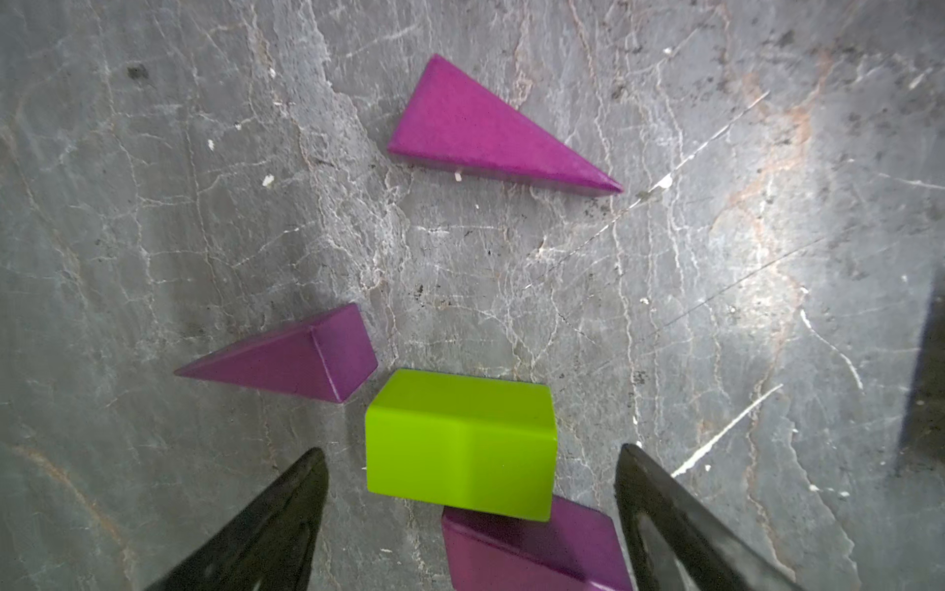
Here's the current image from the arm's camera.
[request] What's the depth to the green block? Round it.
[reply] 10 cm
[request] Please tell me how long the green block is. Round it.
[reply] 6 cm
